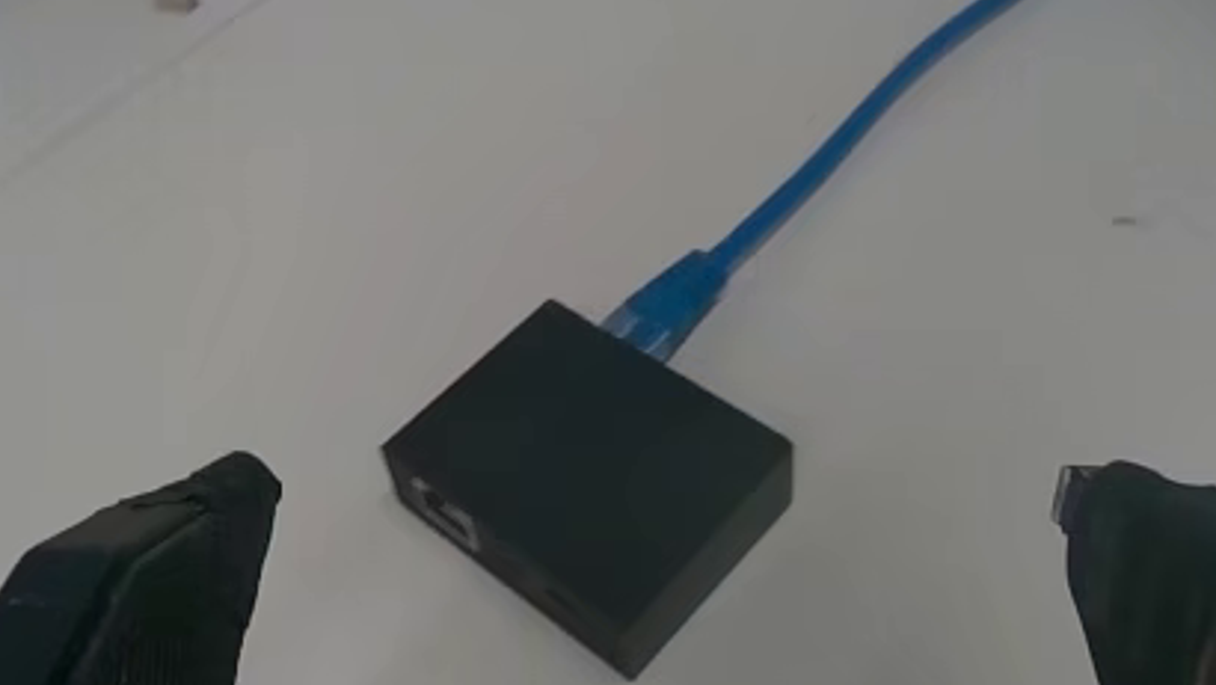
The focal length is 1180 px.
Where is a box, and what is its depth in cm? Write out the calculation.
Position in the image: (591, 475)
Opposite edges: (467, 373), (727, 575)
Apparent span = √((727 − 467)² + (575 − 373)²) = 329 px
True span ≈ 5.7 cm
Depth = focal length × true span / apparent span = 1180 × 5.7 / 329 = 20.4 cm
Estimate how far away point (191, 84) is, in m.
0.305
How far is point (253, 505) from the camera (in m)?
0.098
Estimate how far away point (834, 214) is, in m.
0.245
